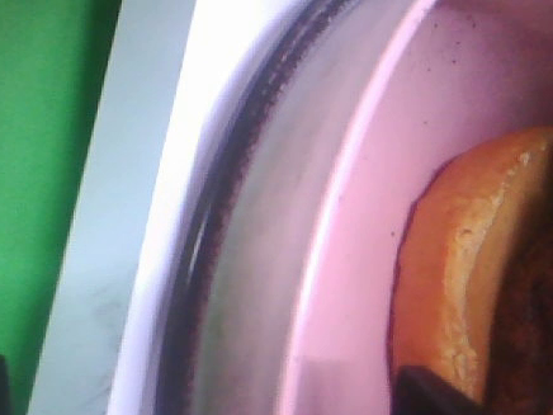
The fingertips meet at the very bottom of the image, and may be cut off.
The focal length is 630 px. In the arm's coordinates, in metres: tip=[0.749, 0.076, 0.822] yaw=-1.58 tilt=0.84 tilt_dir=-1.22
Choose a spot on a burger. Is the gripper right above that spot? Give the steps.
Burger: at (502, 298)
Where the gripper would land: (55, 354)
Gap right in the picture ≈ 0.071 m
Gap up in the picture ≈ 0.016 m
Picture right, in the arm's axes = (cos(yaw), sin(yaw)) = (cos(-1.58), sin(-1.58)) = (-0.009, -1.000)
Picture up, in the arm's axes = (-sin(yaw), cos(yaw)) = (1.000, -0.009)
Move = gap right × picture right + gap up × picture up = 0.071 × (-0.009, -1.000) + 0.016 × (1.000, -0.009) = (0.015, -0.071) m
Target = tip + move = (0.749, 0.076) + (0.015, -0.071) = (0.764, 0.005) m
Length of the move = √(0.015² + (-0.071)²) = 0.073 m
Lined up (within 0.02 m)? 0.073 ≥ 0.02, so no
